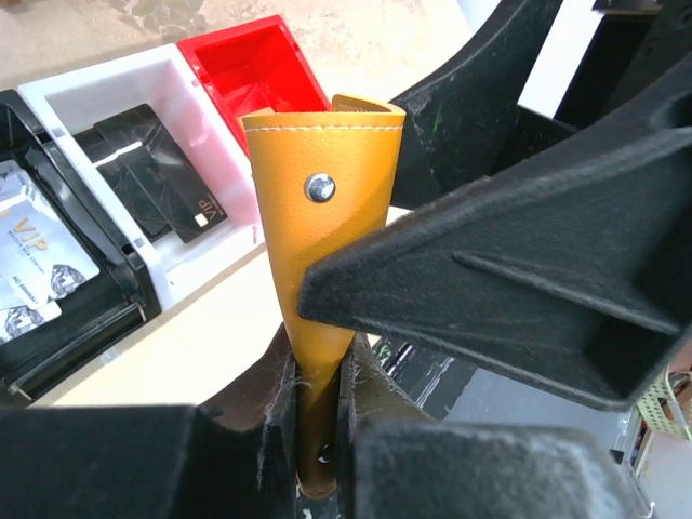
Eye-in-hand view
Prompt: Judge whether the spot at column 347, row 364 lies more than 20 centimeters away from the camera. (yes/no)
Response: No.

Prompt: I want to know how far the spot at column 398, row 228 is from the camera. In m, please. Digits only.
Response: 0.085

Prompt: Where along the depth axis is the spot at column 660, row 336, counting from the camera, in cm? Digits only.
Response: 8.9

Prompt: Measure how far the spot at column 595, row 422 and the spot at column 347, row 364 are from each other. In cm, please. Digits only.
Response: 90.2

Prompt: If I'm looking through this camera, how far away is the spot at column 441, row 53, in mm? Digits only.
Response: 697

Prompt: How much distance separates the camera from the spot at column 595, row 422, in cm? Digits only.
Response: 81.3

